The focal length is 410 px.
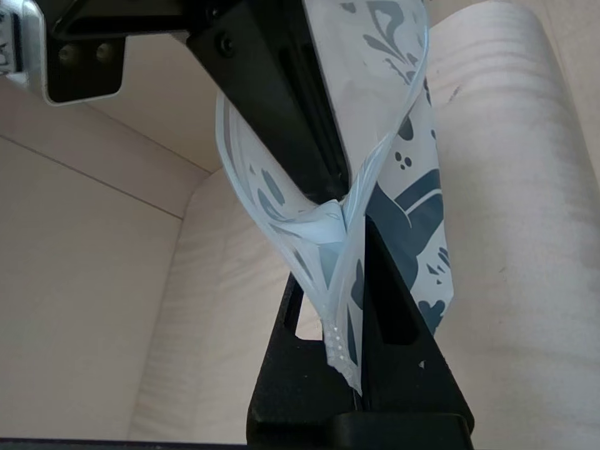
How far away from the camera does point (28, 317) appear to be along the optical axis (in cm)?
36.6

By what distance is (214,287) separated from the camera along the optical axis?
1.148 feet

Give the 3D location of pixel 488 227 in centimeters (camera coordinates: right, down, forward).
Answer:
(8.8, 0.1, 18.9)

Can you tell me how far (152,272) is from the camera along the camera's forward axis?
431 mm

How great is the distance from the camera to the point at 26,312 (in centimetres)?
36.6

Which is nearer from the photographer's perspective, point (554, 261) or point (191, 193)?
point (554, 261)

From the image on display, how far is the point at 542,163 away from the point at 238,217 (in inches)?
9.75

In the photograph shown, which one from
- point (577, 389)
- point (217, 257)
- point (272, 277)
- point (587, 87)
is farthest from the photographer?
point (587, 87)

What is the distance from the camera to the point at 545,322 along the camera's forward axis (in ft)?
0.527

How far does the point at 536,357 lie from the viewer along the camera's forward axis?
158 millimetres

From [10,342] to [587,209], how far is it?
17.25 inches

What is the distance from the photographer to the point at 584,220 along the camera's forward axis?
0.572ft

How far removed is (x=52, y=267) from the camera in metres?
0.378

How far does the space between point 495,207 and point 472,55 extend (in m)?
0.101

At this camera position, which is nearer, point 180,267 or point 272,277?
point 272,277

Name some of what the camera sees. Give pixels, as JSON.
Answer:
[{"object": "bag", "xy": [415, 205]}]

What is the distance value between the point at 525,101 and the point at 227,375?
25.2 centimetres

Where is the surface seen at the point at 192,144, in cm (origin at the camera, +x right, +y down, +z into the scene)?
(-10.7, -8.1, 40.6)
